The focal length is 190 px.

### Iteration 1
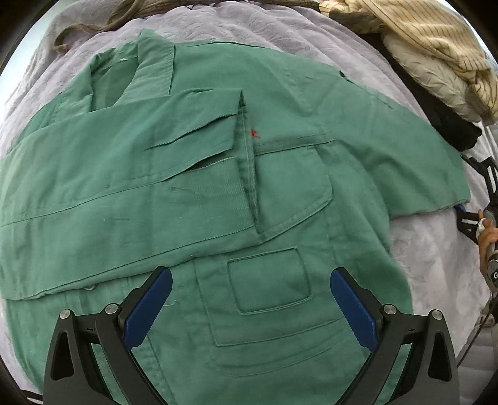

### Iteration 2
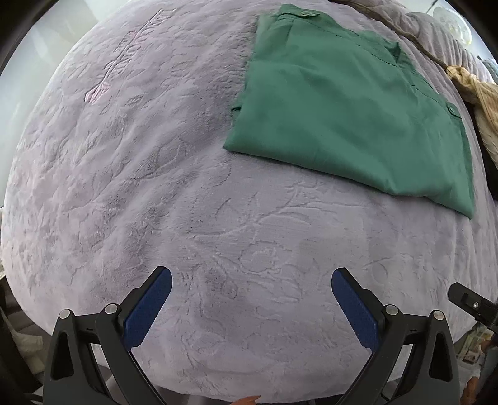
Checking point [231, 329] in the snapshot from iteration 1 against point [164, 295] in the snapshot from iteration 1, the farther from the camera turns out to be point [231, 329] in the snapshot from iteration 1.
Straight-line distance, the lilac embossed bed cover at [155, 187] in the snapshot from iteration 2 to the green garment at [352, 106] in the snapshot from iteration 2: 30.0 cm.
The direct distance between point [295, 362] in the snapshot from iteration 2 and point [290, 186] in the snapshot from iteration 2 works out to 24.0 cm.
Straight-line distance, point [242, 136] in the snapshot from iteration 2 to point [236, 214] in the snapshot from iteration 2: 9.5 cm.
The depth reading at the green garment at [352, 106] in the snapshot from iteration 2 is 22.7 cm.
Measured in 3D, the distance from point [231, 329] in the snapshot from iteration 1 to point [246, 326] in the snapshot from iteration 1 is 1.2 cm.
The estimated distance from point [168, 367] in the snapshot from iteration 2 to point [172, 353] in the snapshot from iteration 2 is 3.0 cm.
